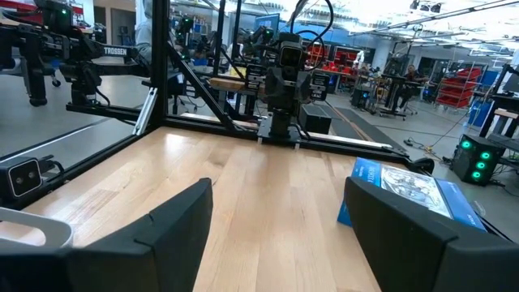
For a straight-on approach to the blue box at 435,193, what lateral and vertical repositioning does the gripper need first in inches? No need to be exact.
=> 11 right and 7 down
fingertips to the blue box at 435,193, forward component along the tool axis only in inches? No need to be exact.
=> 11
